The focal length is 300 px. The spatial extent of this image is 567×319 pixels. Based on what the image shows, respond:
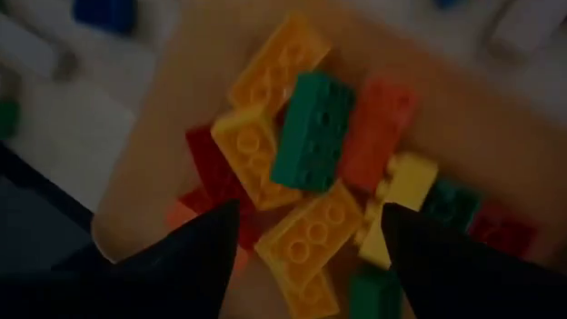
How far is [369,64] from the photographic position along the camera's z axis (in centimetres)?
18.4

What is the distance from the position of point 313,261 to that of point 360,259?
4.4cm

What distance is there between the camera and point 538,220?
174mm

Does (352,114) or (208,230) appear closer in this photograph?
(208,230)

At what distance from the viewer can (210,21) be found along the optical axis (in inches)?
8.12

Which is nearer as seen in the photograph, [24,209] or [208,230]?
[208,230]

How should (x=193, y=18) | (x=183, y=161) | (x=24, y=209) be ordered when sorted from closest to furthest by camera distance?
(x=193, y=18) → (x=183, y=161) → (x=24, y=209)

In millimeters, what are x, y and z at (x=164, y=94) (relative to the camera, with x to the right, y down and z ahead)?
(-91, -50, 225)

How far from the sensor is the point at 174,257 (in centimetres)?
6.3

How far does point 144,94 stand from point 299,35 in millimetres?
132

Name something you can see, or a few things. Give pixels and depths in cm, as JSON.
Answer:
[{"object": "green brick", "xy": [313, 131], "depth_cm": 15.6}]

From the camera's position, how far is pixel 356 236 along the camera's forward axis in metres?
0.173

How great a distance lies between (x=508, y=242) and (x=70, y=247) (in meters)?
0.344

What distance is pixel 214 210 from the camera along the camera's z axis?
3.70 inches

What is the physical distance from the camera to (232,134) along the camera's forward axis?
17.3 cm

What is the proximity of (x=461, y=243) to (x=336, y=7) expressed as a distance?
0.161 m

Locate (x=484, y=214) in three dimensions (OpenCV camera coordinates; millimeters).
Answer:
(114, 31, 165)

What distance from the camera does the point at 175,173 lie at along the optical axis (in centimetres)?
23.4
